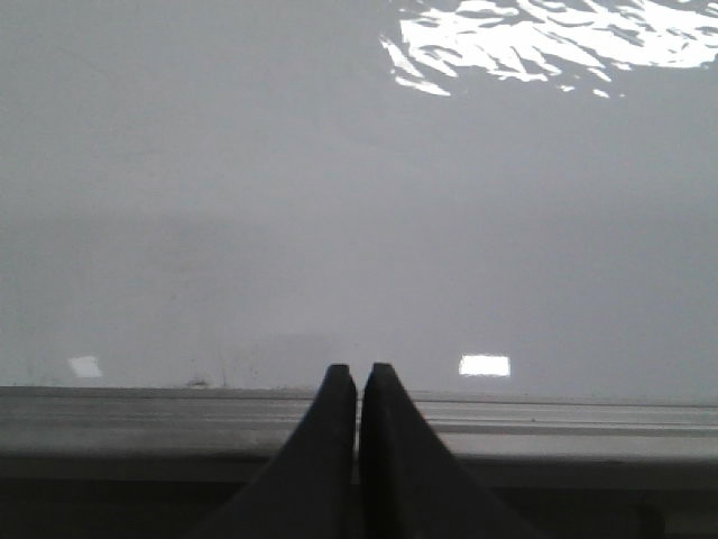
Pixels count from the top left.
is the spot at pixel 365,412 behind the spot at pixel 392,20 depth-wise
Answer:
nope
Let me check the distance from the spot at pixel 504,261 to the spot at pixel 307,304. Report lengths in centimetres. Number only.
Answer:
6.1
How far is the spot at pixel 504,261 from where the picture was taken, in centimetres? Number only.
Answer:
16.7
